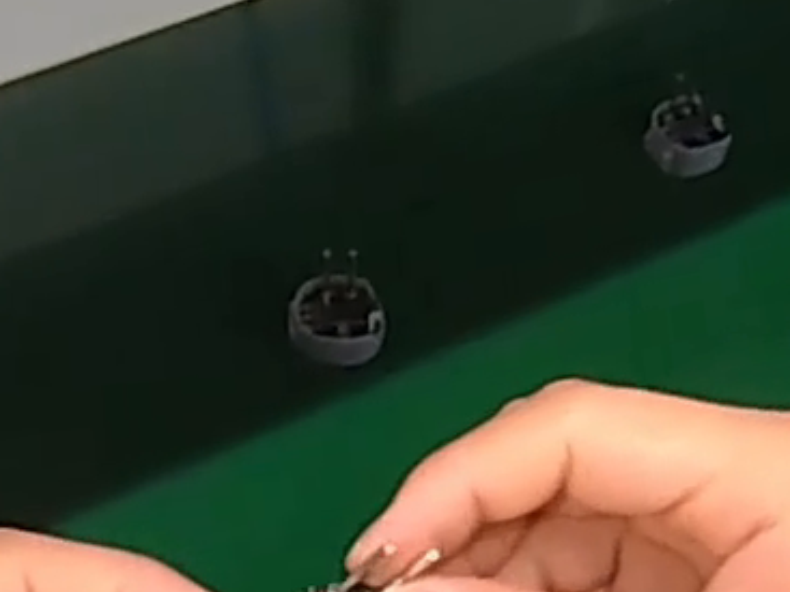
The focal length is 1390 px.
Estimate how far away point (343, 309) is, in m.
0.429
